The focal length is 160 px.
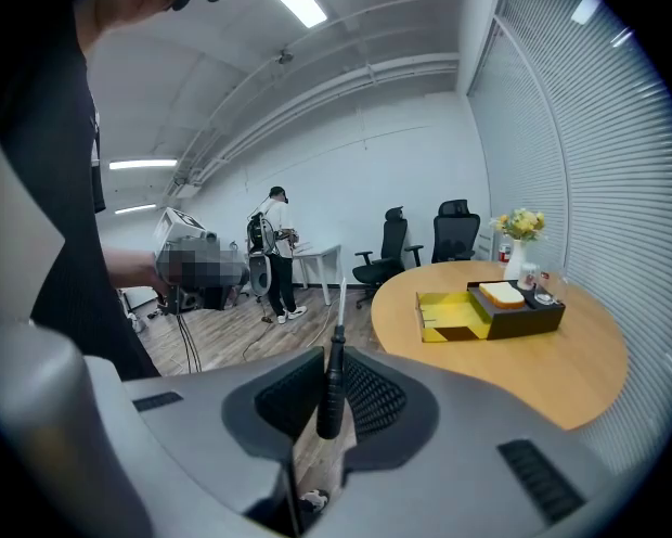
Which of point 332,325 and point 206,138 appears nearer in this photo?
point 332,325

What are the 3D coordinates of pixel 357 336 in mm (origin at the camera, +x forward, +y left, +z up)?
(1534, -208, -669)

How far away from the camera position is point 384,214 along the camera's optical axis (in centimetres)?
206.2

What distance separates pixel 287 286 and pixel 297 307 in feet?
1.35

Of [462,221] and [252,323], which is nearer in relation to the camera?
[462,221]

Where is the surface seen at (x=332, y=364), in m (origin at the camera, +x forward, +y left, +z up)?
(0.107, 0.003, -0.069)

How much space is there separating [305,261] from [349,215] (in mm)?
1155

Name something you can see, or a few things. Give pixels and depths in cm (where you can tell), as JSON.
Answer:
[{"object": "person", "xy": [280, 256]}, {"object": "screwdriver", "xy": [331, 401], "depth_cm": 9.3}, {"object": "yellow box", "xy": [450, 317], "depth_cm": 43.7}]

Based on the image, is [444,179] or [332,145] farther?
[332,145]

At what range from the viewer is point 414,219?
1910 mm

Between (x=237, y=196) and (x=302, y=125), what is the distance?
2031 millimetres

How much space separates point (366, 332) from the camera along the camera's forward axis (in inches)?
61.67

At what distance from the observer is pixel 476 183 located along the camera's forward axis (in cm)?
140.5

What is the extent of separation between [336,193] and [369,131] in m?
0.98

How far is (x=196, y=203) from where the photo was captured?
12.846 feet

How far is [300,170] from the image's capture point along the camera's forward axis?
7.778ft

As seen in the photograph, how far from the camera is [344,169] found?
82.73 inches

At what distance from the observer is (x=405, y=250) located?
1623mm
